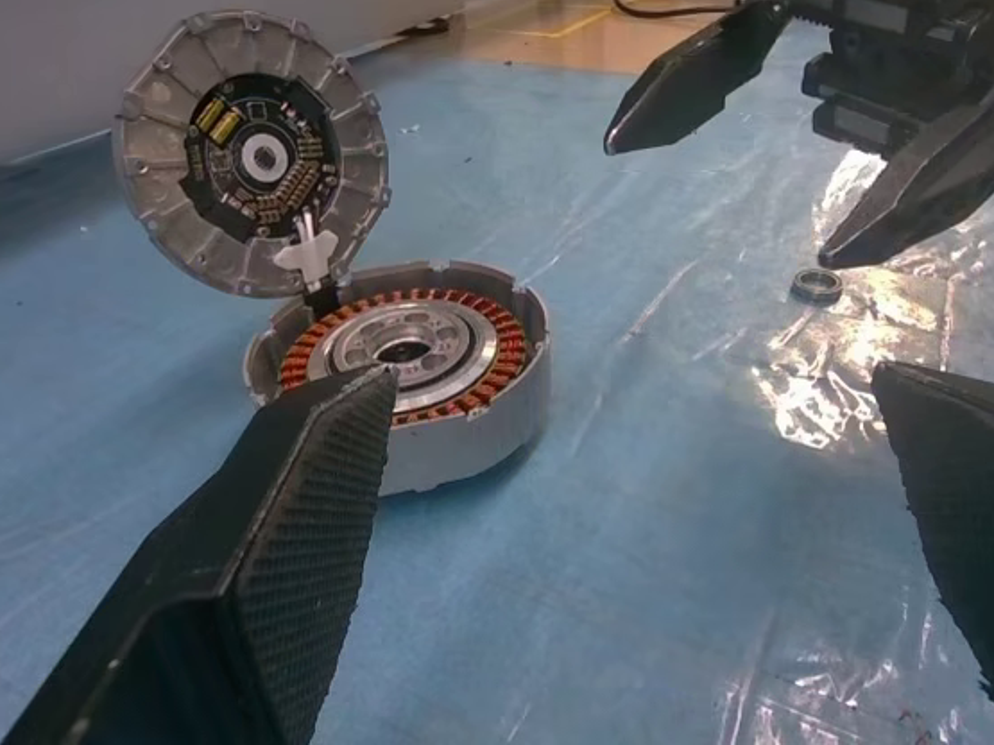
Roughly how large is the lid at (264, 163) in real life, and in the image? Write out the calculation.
Actual size ≈ 8.6 cm
Edges: (143, 68), (361, 240)
Apparent size = √((361 − 143)² + (240 − 68)²) = 278 px
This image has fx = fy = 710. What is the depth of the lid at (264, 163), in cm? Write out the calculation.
Depth = focal length × actual size ÷ apparent size = 710 × 8.6 ÷ 278 = 22.0 cm
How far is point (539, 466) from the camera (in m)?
0.217
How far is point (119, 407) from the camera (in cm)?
26.4
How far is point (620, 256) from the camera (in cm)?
32.9
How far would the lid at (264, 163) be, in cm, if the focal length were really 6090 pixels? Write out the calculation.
Depth = focal length × actual size ÷ apparent size = 6090 × 8.6 ÷ 278 = 188.4 cm
